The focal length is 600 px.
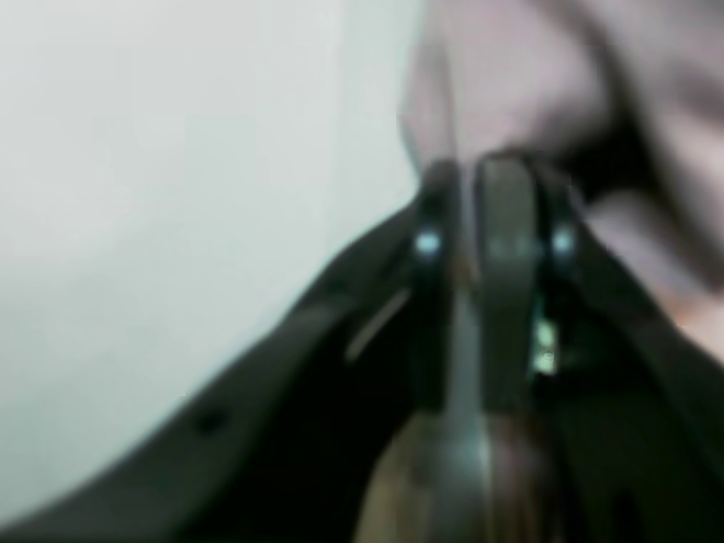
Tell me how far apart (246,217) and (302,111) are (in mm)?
25

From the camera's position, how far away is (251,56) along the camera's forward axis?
4.82 inches

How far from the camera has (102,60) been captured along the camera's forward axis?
4.50 inches

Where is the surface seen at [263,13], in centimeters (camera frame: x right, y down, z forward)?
(-1.9, -5.2, 12.3)

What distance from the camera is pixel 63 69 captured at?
0.112m

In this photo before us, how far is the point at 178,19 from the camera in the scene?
0.385 ft

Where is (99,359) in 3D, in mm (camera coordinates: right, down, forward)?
(-45, 15, 118)

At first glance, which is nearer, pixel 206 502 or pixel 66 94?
pixel 206 502

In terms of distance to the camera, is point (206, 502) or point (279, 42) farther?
point (279, 42)

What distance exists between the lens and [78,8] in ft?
0.368

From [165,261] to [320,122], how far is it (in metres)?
0.041

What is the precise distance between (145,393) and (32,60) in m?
0.061

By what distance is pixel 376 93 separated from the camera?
130 millimetres

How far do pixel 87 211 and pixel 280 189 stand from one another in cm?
3.4

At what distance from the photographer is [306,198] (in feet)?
0.421

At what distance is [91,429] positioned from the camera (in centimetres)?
11.7

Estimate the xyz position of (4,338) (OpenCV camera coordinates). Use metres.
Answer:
(-0.058, 0.011, 0.113)

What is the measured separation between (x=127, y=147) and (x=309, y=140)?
33mm

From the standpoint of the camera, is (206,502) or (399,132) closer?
(206,502)

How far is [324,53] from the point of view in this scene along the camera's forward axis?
127mm

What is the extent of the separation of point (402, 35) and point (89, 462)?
0.102 m
